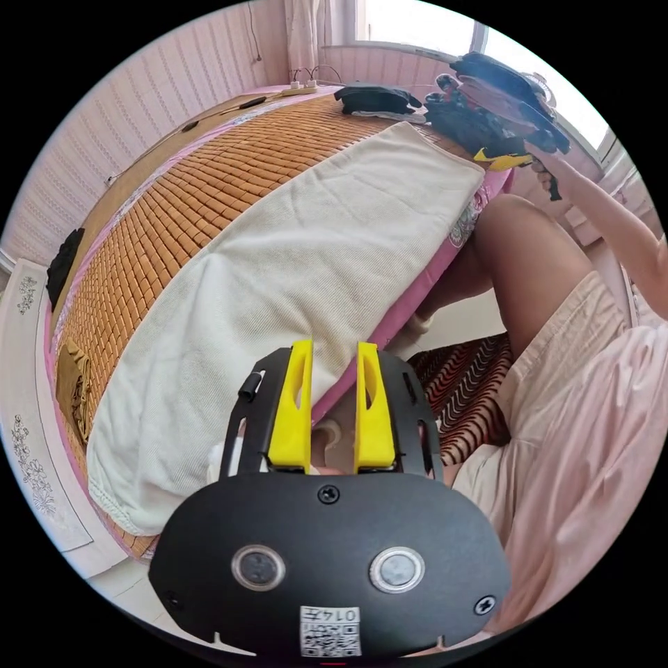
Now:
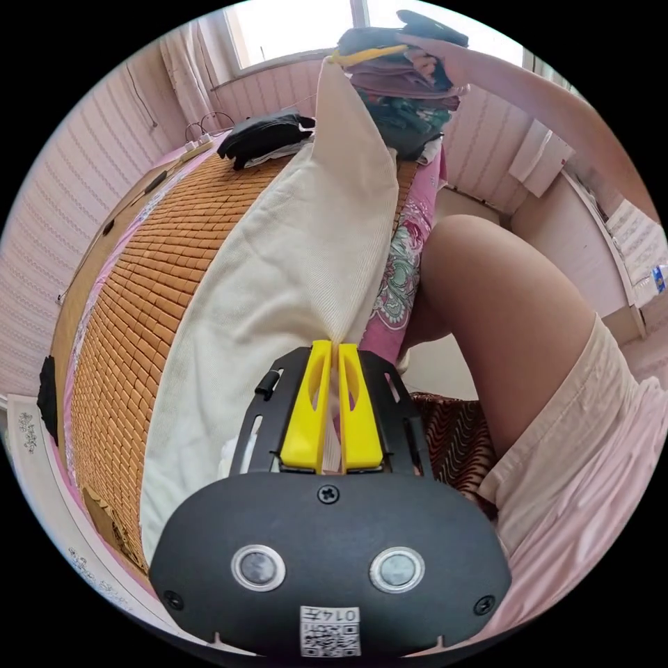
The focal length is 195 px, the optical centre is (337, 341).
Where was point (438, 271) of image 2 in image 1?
[490, 222]
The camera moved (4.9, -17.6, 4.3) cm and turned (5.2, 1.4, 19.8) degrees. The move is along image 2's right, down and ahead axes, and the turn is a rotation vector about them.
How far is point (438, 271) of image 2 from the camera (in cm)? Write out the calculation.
Match in image 1: (490, 222)
Lens distortion: too large to triangulate
Depth by eye ≈ 23.2 cm
